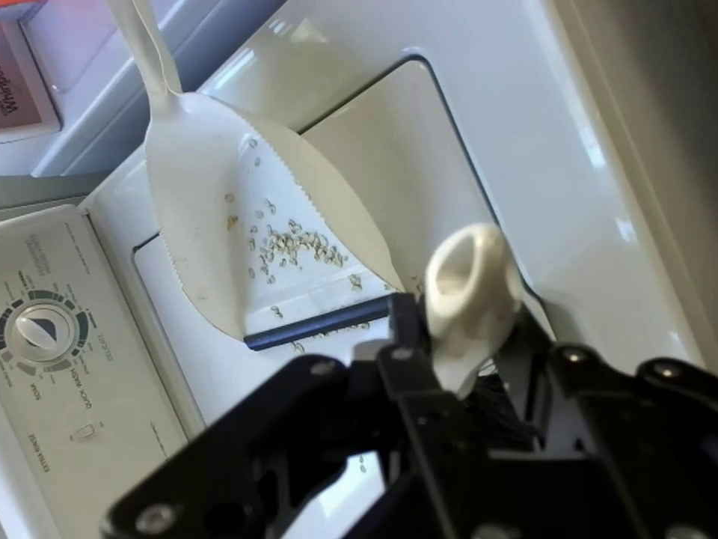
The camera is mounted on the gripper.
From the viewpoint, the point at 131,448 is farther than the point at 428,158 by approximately 24.2 cm.
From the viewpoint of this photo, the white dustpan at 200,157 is 47.1 cm away.
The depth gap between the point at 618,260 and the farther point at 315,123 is 11.5 cm.
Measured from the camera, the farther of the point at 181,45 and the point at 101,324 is the point at 101,324.
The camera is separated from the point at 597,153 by 31.0 cm.
